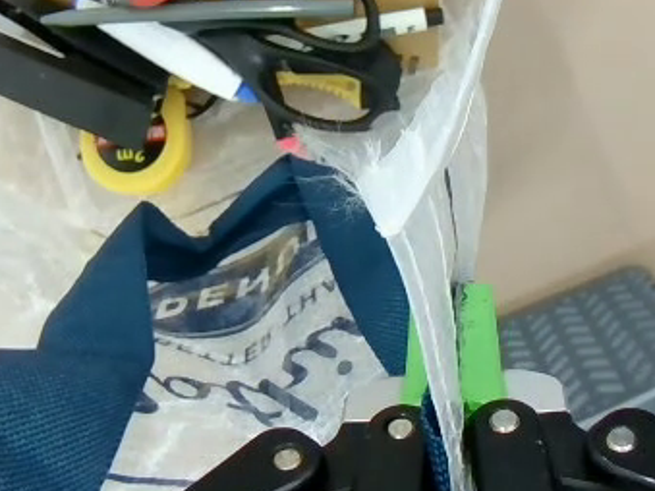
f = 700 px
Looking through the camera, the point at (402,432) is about 11 cm away.
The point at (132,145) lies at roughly 34 cm from the camera.
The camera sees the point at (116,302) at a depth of 21 cm.
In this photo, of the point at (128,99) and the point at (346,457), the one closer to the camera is the point at (346,457).
